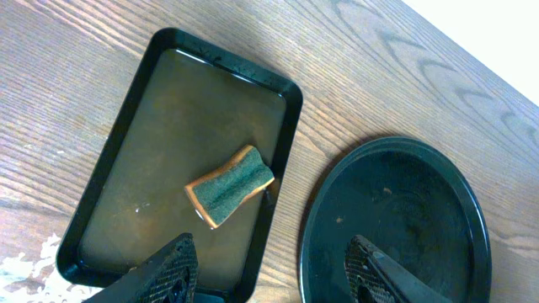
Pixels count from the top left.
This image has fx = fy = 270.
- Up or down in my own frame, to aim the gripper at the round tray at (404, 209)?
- down
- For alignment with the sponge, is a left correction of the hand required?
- yes
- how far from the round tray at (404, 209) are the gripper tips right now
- 398 mm
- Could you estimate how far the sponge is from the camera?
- 313 mm
